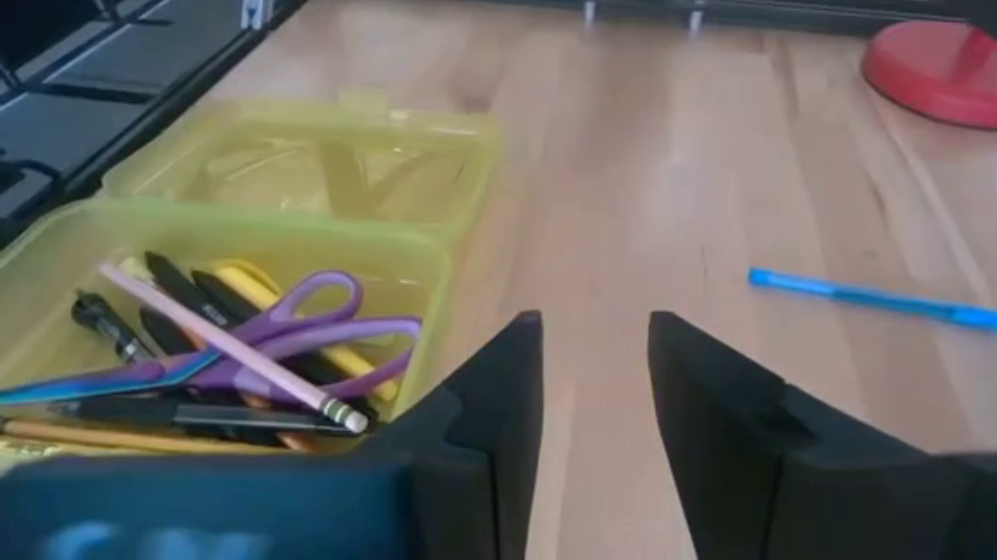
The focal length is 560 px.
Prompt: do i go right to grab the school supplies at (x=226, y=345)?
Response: no

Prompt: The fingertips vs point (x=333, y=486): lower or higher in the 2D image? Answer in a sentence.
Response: The fingertips are higher in the 2D image.

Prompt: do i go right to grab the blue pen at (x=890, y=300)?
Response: yes

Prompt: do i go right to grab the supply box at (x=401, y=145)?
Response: no

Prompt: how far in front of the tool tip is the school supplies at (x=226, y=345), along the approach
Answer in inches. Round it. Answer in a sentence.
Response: For the fingertips to be even with the school supplies at (x=226, y=345), the arm must advance 5 in.

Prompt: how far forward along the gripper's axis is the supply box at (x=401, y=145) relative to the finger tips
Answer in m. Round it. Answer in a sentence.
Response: For the fingertips to be even with the supply box at (x=401, y=145), the arm must advance 0.32 m.

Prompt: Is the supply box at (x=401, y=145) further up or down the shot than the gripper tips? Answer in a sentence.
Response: The supply box at (x=401, y=145) is further up in the shot.

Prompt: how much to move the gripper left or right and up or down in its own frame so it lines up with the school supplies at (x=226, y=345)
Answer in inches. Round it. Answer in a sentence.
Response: The sideways and vertical offset from the gripper's axis to the school supplies at (x=226, y=345) is 6 in left and 3 in down.

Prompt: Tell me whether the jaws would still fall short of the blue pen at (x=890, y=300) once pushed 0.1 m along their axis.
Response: yes

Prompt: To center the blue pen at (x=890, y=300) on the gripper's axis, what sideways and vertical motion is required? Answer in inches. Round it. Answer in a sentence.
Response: In the tool frame, pointing the fingers straight at the blue pen at (x=890, y=300) calls for a shift of 7 in right and 3 in down.

